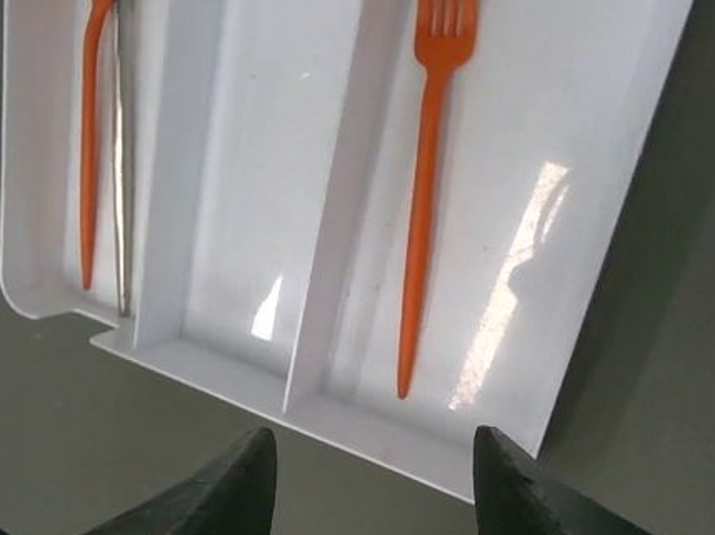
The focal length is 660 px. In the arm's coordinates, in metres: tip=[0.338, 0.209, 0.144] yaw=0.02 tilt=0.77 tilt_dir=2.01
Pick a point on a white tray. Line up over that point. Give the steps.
White tray: at (280, 79)
Going straight down, the gripper lands at: (492, 348)
Gap right in the picture: about -0.092 m
Gap up in the picture: about 0.109 m
Picture right, in the arm's axes = (cos(yaw), sin(yaw)) = (cos(0.02), sin(0.02)) = (1.000, 0.020)
Picture up, in the arm's axes = (-sin(yaw), cos(yaw)) = (-0.020, 1.000)
Move = gap right * picture right + gap up * picture up = -0.092 * (1.000, 0.020) + 0.109 * (-0.020, 1.000) = (-0.094, 0.107) m
Goal = tip + move = (0.338, 0.209) + (-0.094, 0.107) = (0.244, 0.316) m
Distance to move = sqrt((-0.094)^2 + 0.107^2) = 0.142 m
Lined up before moving (within 0.02 m)? 0.142 >= 0.02, so no
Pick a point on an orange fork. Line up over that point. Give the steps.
Orange fork: at (447, 12)
Going straight down, the gripper lands at: (492, 348)
Gap right in the picture: about -0.018 m
Gap up in the picture: about 0.125 m
Picture right, in the arm's axes = (cos(yaw), sin(yaw)) = (cos(0.02), sin(0.02)) = (1.000, 0.020)
Picture up, in the arm's axes = (-sin(yaw), cos(yaw)) = (-0.020, 1.000)
Move = gap right * picture right + gap up * picture up = -0.018 * (1.000, 0.020) + 0.125 * (-0.020, 1.000) = (-0.020, 0.125) m
Goal = tip + move = (0.338, 0.209) + (-0.020, 0.125) = (0.318, 0.334) m
Distance to move = sqrt((-0.020)^2 + 0.125^2) = 0.127 m
Lined up before moving (within 0.02 m)? 0.127 >= 0.02, so no
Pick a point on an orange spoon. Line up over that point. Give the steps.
Orange spoon: at (102, 0)
Going straight down, the gripper lands at: (492, 348)
Gap right in the picture: about -0.172 m
Gap up in the picture: about 0.144 m
Picture right, in the arm's axes = (cos(yaw), sin(yaw)) = (cos(0.02), sin(0.02)) = (1.000, 0.020)
Picture up, in the arm's axes = (-sin(yaw), cos(yaw)) = (-0.020, 1.000)
Move = gap right * picture right + gap up * picture up = -0.172 * (1.000, 0.020) + 0.144 * (-0.020, 1.000) = (-0.175, 0.141) m
Goal = tip + move = (0.338, 0.209) + (-0.175, 0.141) = (0.163, 0.350) m
Distance to move = sqrt((-0.175)^2 + 0.141^2) = 0.225 m
Lined up before moving (within 0.02 m)? 0.225 >= 0.02, so no
